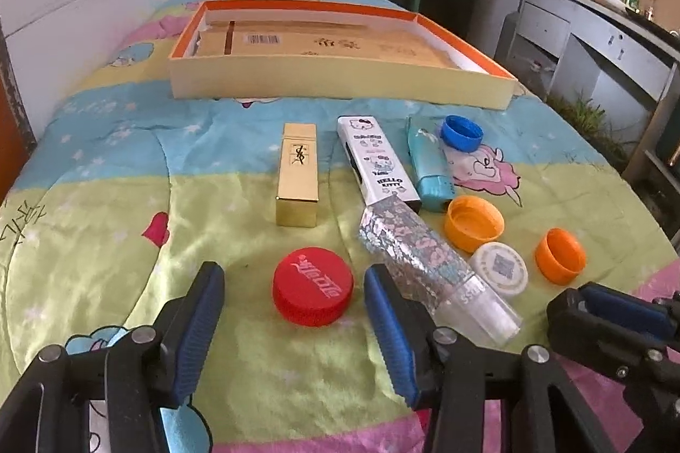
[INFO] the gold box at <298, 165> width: 0.018 meters.
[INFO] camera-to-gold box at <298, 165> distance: 0.156 meters.
